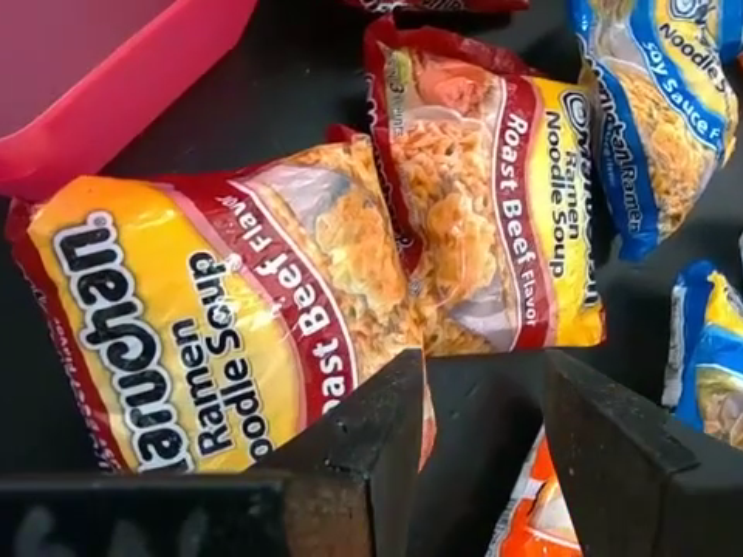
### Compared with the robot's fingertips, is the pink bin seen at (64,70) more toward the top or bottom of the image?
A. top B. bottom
A

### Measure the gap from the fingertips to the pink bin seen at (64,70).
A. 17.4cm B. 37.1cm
A

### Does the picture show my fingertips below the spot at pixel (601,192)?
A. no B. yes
B

